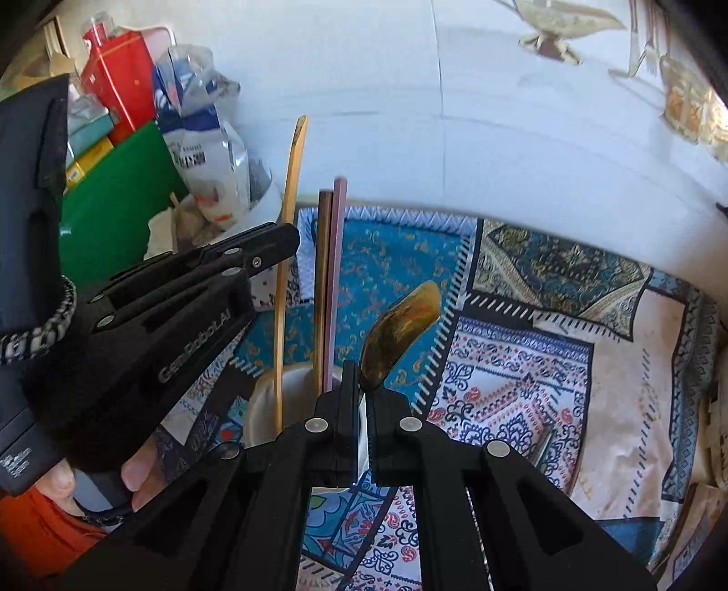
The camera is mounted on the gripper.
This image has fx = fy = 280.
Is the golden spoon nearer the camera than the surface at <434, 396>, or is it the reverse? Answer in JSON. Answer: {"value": "golden spoon"}
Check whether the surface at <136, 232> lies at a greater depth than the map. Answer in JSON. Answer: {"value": null}
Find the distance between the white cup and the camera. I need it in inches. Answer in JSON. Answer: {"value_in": 7.2}
